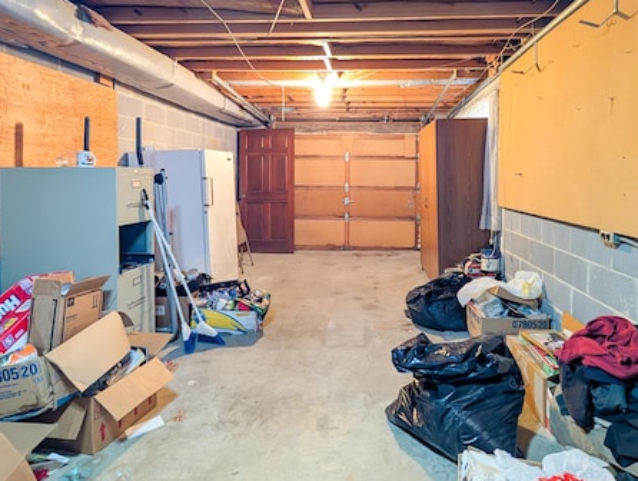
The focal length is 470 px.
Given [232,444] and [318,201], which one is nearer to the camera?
[232,444]

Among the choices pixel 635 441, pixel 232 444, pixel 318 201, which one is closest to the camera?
pixel 635 441

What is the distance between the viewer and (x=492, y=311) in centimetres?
338

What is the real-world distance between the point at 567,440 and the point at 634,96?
1.48 metres

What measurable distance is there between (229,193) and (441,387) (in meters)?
3.14

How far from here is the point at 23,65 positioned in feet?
8.54

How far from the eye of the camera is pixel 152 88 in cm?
387

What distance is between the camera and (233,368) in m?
3.04

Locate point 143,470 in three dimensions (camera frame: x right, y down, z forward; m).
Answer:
(-0.73, 0.95, 1.94)

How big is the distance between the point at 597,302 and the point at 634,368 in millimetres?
940

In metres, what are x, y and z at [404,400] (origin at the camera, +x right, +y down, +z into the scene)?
(0.40, 0.77, 2.38)

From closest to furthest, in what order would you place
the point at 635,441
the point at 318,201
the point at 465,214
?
the point at 635,441, the point at 465,214, the point at 318,201

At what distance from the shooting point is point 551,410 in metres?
2.21

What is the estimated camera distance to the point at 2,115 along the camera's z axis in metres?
2.46

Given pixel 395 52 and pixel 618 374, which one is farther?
pixel 395 52

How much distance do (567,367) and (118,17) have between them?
3.30 metres

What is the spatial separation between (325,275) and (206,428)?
3819 mm

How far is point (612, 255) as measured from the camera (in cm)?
244

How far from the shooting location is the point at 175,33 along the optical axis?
11.1 ft

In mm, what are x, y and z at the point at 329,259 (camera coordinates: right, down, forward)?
(136, 283, 7171)

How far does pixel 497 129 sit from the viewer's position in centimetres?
446

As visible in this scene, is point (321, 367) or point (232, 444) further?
point (321, 367)

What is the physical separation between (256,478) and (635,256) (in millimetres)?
1895
